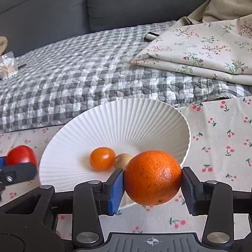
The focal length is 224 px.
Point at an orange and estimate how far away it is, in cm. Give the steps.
Pixel: (152, 177)
Opposite edges: (152, 150), (152, 206)
Span in the image = 206 - 150 = 56 px
Real span ≈ 3.4 cm
Distance from the camera = focal length * real span / span in the image = 224 * 3.4 / 56 = 13.6 cm
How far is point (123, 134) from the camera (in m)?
0.35
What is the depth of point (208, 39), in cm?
48.8
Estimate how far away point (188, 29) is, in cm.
54.2
